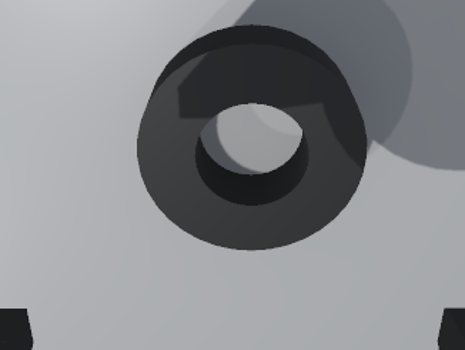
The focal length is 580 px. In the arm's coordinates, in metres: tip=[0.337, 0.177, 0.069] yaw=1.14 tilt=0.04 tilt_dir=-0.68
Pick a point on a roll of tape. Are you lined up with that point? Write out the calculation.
Roll of tape: pixel (264, 196)
Going straight down, the gripper lands at: (239, 97)
Gap right in the picture ~ 0.008 m
Gap up in the picture ~ -0.026 m
Picture right, in the arm's axes = (cos(yaw), sin(yaw)) = (cos(1.14), sin(1.14)) = (0.418, 0.909)
Picture up, in the arm's axes = (-sin(yaw), cos(yaw)) = (-0.909, 0.418)
Move = gap right * picture right + gap up * picture up = 0.008 * (0.418, 0.909) + (-0.026) * (-0.909, 0.418) = (0.027, -0.004) m
New position = tip + move = (0.337, 0.177) + (0.027, -0.004) = (0.364, 0.173) m
Length of the move = sqrt(0.027**2 + (-0.004)**2) = 0.027 m
Lined up (within 0.02 m)? 0.027 >= 0.02, so no
